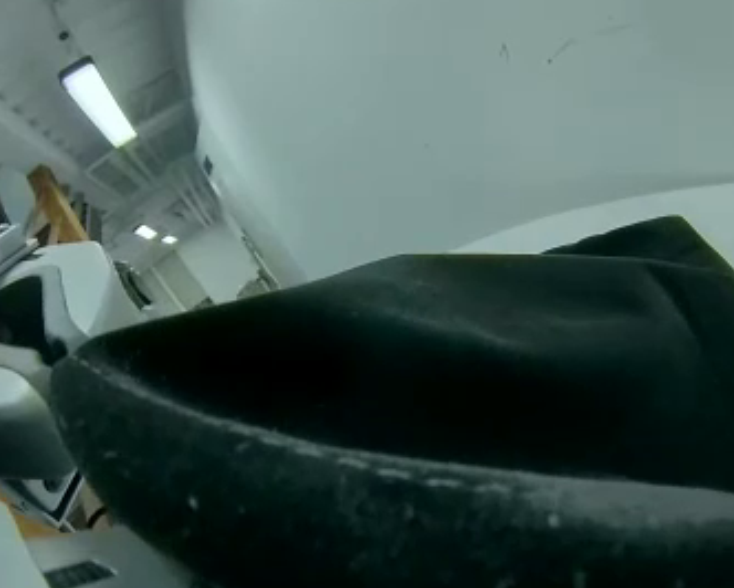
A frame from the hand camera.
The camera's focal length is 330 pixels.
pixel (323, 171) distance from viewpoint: 109 cm.
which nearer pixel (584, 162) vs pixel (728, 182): Pixel (728, 182).
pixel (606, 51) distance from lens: 25 cm.
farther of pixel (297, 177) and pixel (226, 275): Pixel (226, 275).
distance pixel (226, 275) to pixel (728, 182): 450 cm.
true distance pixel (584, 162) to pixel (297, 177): 118 cm.
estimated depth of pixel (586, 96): 30 cm.
